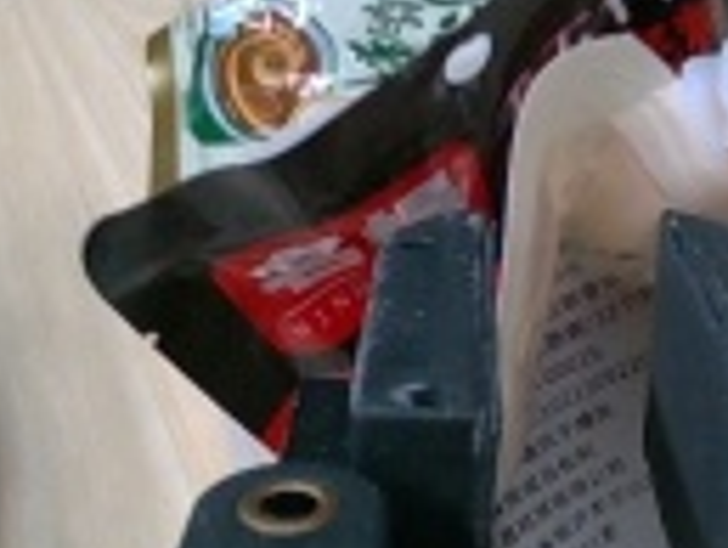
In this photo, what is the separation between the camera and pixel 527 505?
0.525ft

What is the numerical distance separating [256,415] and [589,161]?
0.321ft

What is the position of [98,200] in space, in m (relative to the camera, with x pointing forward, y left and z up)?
(0.411, 0.087, 0.025)

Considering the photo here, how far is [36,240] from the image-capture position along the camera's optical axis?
40.7 centimetres

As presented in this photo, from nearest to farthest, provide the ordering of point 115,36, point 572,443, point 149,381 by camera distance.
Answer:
point 572,443 → point 149,381 → point 115,36

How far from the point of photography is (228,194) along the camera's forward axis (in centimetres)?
16.3

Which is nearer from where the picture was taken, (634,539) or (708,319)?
(708,319)

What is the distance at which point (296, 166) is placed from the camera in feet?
0.535

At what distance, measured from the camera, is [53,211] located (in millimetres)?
414

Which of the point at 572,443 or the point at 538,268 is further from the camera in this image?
the point at 572,443

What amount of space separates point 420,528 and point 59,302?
12.64 inches

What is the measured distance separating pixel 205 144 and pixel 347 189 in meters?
0.237

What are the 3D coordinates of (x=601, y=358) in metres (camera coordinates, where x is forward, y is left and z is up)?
(0.148, -0.029, -0.010)

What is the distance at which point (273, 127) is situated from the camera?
0.392m

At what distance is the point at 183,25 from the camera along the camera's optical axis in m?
0.440

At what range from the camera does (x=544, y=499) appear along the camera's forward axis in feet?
0.526

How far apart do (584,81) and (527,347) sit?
0.033 meters

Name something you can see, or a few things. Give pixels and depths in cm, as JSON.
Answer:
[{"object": "white spouted pouch", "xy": [612, 392], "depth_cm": 15.3}]
